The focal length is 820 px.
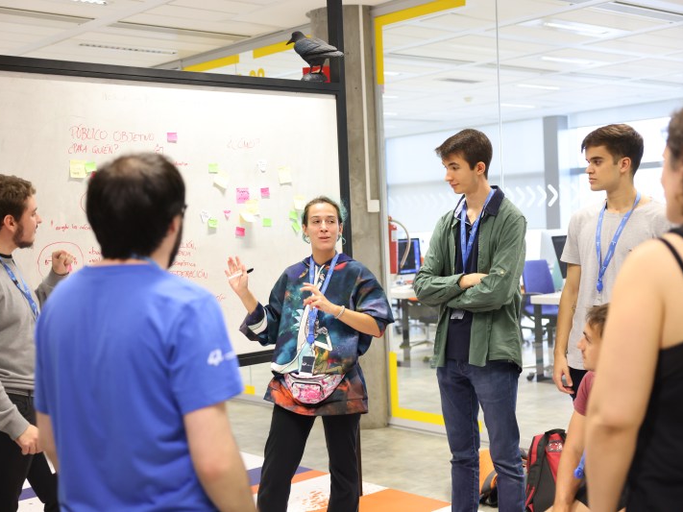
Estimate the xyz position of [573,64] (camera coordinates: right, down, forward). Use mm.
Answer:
(1419, -1167, 5049)

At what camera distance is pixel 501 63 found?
17.6ft

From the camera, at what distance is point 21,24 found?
6.84m

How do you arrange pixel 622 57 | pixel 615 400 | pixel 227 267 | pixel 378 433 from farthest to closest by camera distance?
pixel 378 433, pixel 622 57, pixel 227 267, pixel 615 400

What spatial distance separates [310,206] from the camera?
10.7 ft

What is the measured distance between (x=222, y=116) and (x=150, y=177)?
2.59 meters

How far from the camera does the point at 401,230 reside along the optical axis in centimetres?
599

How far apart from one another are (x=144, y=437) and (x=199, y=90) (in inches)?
108

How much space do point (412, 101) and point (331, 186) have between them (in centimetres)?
186

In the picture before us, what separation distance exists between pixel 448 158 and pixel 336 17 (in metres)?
1.33

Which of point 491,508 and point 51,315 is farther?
point 491,508

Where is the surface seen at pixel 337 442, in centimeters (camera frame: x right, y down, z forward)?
(-1, 71, 314)

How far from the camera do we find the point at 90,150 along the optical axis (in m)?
3.55

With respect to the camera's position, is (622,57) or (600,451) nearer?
(600,451)

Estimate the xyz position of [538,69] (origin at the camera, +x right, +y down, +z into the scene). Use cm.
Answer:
(122, -115, 511)

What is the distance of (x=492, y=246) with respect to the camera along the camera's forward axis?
3.27 meters

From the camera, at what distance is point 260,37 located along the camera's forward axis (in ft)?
23.1

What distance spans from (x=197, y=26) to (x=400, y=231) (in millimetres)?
2520

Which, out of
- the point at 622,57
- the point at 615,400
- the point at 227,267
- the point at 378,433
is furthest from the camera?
the point at 378,433

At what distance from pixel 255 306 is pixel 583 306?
1.24m

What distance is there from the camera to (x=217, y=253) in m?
3.91

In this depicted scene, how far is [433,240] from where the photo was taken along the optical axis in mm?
3442

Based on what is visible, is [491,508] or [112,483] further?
[491,508]
